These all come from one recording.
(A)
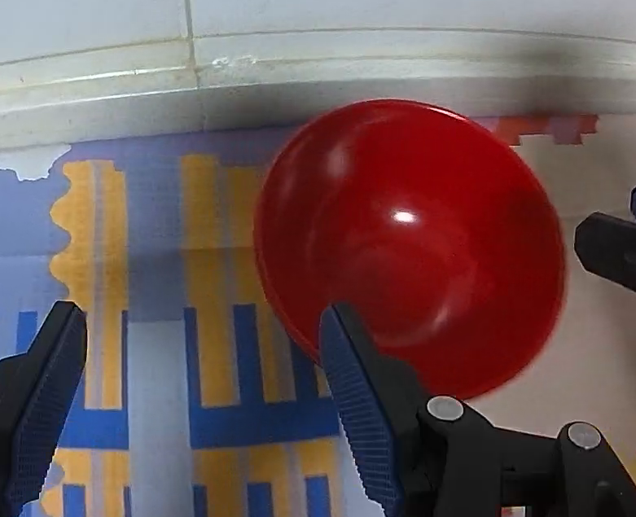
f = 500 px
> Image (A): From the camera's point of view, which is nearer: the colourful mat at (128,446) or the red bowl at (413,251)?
That would be the colourful mat.
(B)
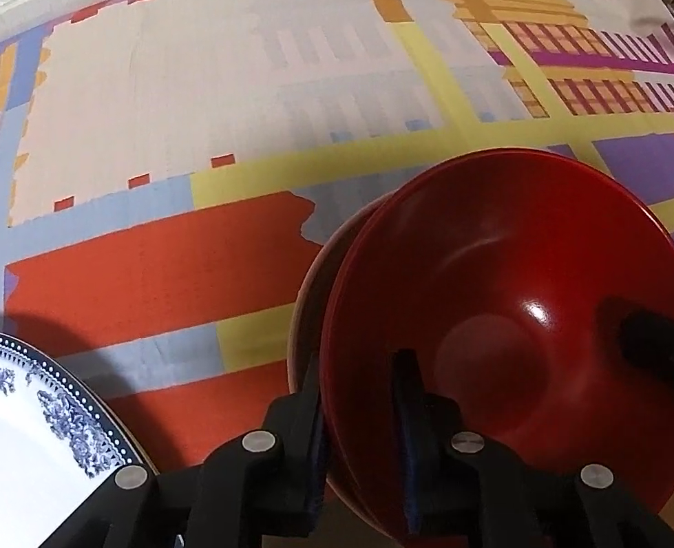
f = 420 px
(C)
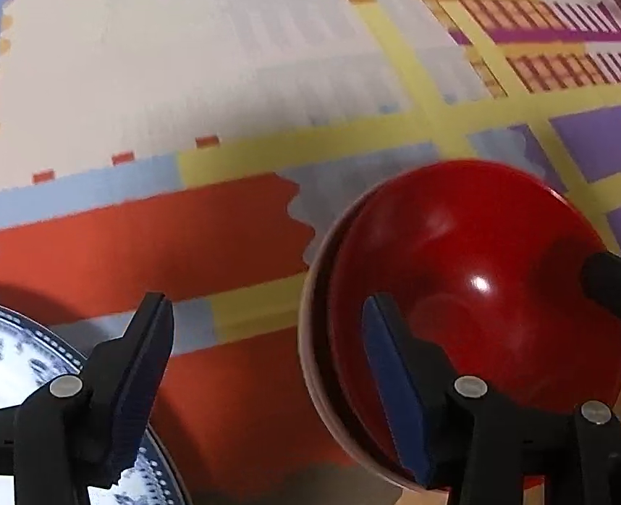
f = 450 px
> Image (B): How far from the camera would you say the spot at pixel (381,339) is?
It's 122 millimeters away.
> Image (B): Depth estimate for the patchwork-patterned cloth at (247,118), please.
235 millimeters or so.
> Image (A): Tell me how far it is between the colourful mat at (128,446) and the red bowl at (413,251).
That's roughly 147 millimeters.
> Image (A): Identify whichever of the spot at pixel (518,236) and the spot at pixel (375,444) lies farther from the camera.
It would be the spot at pixel (518,236).
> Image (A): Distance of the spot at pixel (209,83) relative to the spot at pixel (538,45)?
Roughly 188 millimeters.
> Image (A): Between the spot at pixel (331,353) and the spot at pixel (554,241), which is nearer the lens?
The spot at pixel (331,353) is nearer the lens.
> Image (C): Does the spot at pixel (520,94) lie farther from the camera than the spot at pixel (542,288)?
Yes
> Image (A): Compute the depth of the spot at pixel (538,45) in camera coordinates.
251 millimeters or so.
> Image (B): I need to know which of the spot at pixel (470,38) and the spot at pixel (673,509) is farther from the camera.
The spot at pixel (470,38) is farther.
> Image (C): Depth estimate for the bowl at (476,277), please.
About 187 millimeters from the camera.
